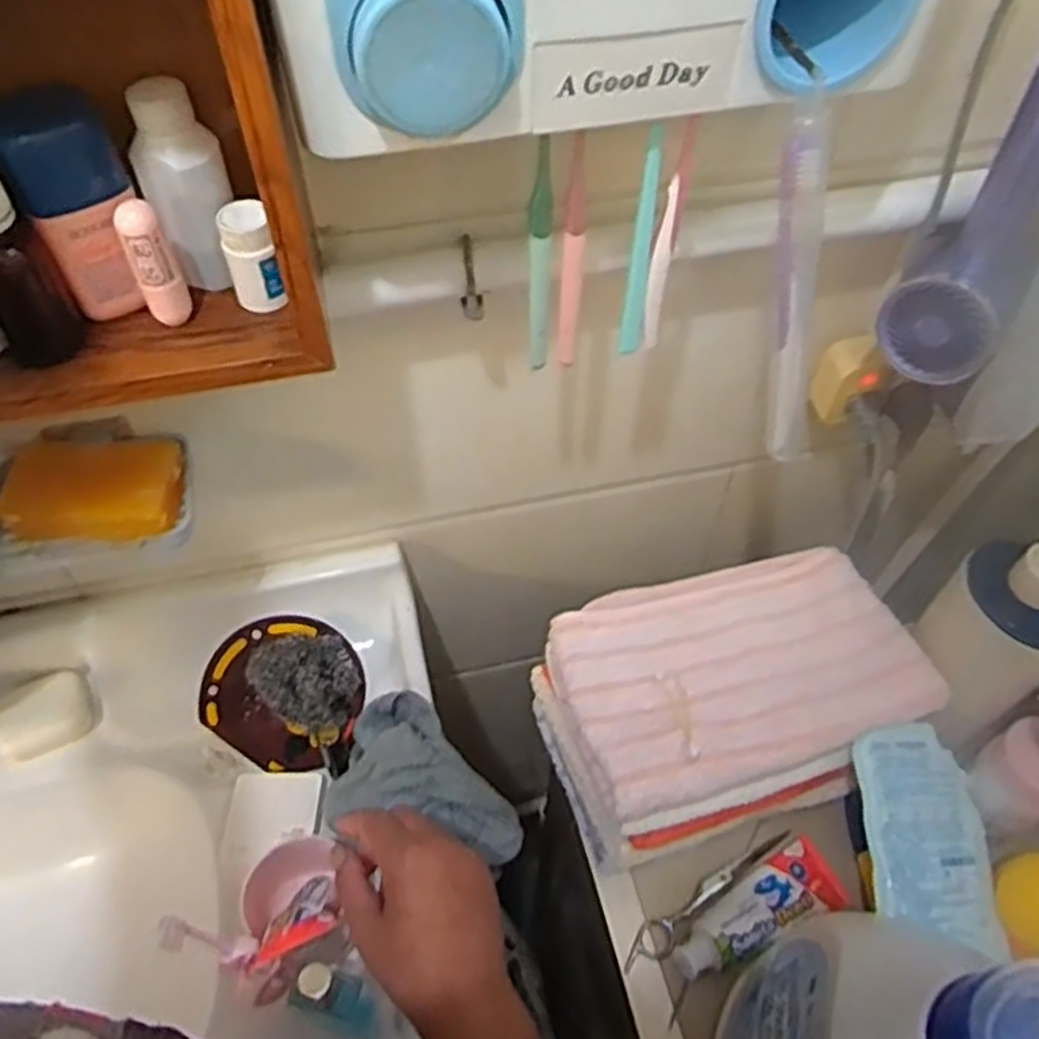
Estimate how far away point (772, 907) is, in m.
0.586
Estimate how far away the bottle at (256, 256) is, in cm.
45.2
